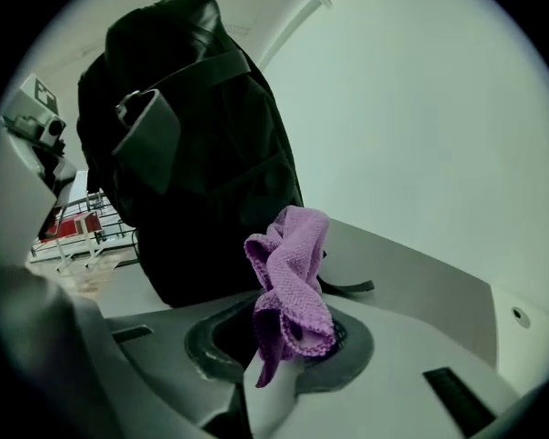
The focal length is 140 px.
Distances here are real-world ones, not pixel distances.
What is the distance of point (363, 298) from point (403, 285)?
113 mm

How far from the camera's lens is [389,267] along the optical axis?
258 mm

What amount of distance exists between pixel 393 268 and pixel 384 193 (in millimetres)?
258

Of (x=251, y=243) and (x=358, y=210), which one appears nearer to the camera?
(x=251, y=243)

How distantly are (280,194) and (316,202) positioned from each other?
1.942 ft

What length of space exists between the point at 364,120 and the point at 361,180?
23.0cm

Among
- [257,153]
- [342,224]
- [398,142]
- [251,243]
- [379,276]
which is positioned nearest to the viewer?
[251,243]

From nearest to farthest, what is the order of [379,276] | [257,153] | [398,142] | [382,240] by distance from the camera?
[257,153] < [379,276] < [398,142] < [382,240]

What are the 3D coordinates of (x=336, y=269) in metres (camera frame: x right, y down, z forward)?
(0.138, 0.111, 0.276)

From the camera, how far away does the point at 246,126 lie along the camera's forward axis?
0.130 metres

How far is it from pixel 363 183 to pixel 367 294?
0.406m

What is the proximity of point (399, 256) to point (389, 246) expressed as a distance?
6.1 cm

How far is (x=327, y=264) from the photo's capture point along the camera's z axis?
29.7 centimetres

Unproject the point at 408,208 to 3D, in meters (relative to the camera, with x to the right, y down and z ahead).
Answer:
(0.402, -0.036, 0.308)

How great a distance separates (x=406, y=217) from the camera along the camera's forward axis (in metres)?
0.316

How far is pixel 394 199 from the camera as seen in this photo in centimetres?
35.0

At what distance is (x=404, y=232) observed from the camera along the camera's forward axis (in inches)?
12.72

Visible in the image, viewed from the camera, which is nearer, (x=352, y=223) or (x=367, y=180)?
(x=367, y=180)

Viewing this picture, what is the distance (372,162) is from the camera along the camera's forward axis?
400 mm

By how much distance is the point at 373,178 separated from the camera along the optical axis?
1.341 feet

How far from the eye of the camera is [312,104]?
60.2 centimetres

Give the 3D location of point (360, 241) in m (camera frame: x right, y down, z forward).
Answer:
(0.282, 0.071, 0.400)

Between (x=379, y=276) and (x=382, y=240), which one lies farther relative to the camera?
(x=382, y=240)
